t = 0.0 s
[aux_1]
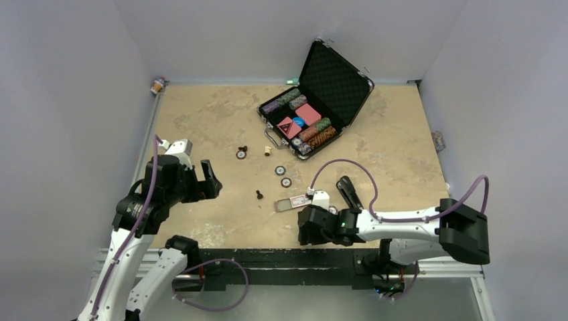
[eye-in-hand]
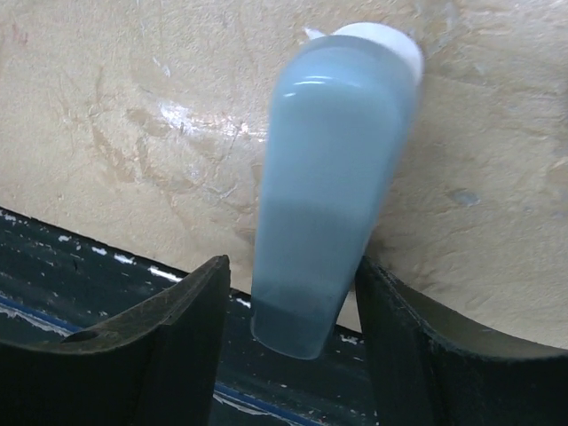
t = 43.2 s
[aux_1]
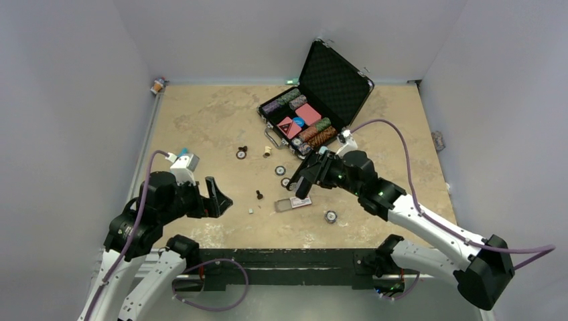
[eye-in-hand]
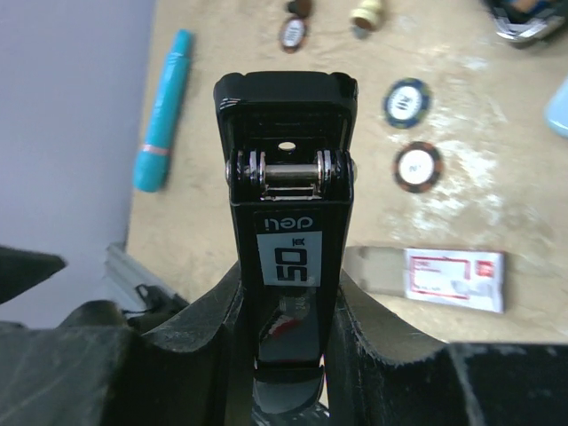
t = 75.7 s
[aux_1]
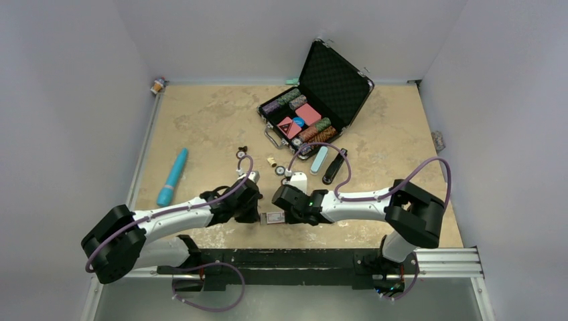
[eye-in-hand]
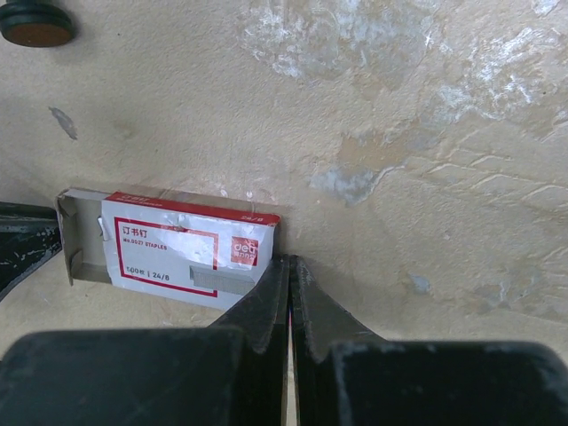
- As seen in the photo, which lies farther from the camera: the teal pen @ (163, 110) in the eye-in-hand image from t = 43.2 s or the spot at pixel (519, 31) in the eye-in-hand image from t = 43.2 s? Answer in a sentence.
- The teal pen @ (163, 110) in the eye-in-hand image from t = 43.2 s is more distant.
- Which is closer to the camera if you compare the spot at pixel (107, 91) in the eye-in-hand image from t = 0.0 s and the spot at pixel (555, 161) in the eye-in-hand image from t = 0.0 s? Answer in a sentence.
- Pretty sure it's the spot at pixel (555, 161) in the eye-in-hand image from t = 0.0 s.
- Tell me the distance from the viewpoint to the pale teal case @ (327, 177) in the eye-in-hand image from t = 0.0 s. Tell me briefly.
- Depth: 7.9 centimetres.
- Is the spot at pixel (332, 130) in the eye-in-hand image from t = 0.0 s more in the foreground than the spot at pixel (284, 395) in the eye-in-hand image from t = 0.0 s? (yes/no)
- yes
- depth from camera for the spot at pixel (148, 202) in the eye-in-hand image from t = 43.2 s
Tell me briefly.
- It's 64.0 centimetres away.
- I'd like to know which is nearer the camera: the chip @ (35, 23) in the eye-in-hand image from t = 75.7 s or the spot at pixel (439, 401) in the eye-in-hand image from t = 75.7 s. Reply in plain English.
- The spot at pixel (439, 401) in the eye-in-hand image from t = 75.7 s, by the look of it.
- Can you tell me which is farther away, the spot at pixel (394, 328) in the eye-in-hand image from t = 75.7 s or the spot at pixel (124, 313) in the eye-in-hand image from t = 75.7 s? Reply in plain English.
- the spot at pixel (124, 313) in the eye-in-hand image from t = 75.7 s
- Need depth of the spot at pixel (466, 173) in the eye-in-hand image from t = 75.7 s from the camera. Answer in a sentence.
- The spot at pixel (466, 173) in the eye-in-hand image from t = 75.7 s sits about 12.5 centimetres away.
